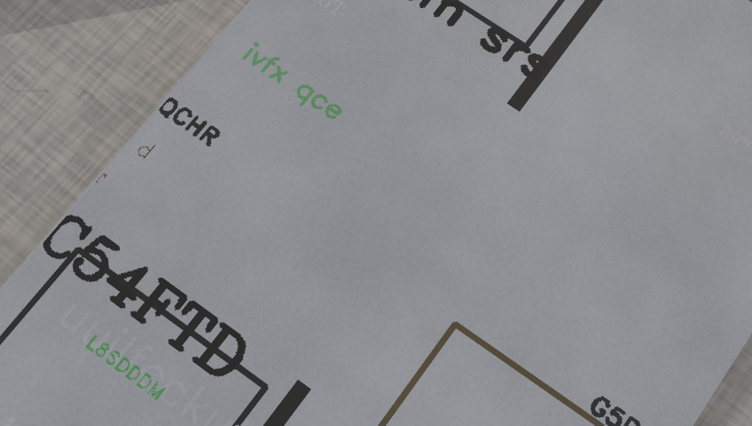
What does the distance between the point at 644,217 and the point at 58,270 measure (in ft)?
0.451

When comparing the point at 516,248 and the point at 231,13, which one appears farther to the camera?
the point at 231,13

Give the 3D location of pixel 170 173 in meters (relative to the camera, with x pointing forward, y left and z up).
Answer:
(0.291, 0.049, 0.009)

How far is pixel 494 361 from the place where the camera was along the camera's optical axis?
27.8cm

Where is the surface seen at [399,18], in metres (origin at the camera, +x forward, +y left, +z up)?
(0.307, -0.006, 0.049)

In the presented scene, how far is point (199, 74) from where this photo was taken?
30.0 centimetres

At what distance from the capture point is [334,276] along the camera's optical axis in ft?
0.930

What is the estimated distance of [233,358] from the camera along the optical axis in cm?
27.6

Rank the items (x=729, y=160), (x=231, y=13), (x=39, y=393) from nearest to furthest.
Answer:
(x=39, y=393)
(x=729, y=160)
(x=231, y=13)

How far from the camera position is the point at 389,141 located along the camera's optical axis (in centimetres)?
29.5

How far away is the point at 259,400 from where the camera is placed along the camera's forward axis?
0.273 meters

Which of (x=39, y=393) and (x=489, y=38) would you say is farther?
(x=489, y=38)

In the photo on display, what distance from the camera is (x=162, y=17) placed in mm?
321

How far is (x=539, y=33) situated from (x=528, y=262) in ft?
0.197

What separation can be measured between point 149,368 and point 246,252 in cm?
3.5

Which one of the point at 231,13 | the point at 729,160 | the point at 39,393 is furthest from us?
the point at 231,13

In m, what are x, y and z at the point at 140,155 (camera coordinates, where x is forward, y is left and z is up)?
(0.292, 0.056, 0.014)

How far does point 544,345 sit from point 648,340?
24mm

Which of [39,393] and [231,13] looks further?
[231,13]

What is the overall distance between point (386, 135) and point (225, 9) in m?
0.060

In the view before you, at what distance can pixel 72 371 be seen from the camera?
0.274 m

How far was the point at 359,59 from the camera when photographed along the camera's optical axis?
30.2 cm

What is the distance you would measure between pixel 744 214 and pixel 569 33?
0.062 m
